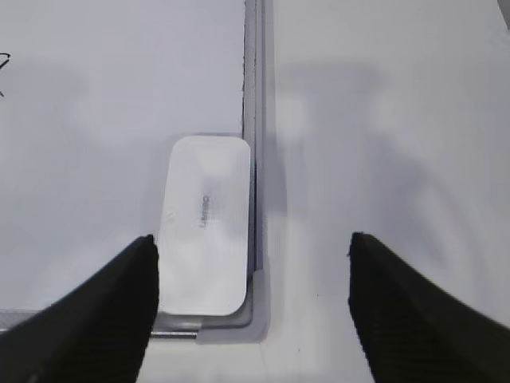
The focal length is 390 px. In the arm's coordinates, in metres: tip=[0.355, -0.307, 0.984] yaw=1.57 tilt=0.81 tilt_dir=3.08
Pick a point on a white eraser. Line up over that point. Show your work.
White eraser: pixel (202, 235)
Going straight down, the gripper lands at: (235, 298)
Error right in the image: about -0.023 m
Error up in the image: about 0.040 m
Image right, in the arm's axes = (cos(yaw), sin(yaw)) = (cos(1.57), sin(1.57)) = (0.001, 1.000)
Image up, in the arm's axes = (-sin(yaw), cos(yaw)) = (-1.000, 0.001)
Move = error right * image right + error up * image up = -0.023 * (0.001, 1.000) + 0.040 * (-1.000, 0.001) = (-0.040, -0.023) m
Goal = tip + move = (0.355, -0.307) + (-0.040, -0.023) = (0.315, -0.330) m
Length of the move = sqrt((-0.040)^2 + (-0.023)^2) = 0.046 m
Lined up before the move (within 0.02 m)? 0.046 >= 0.02, so no
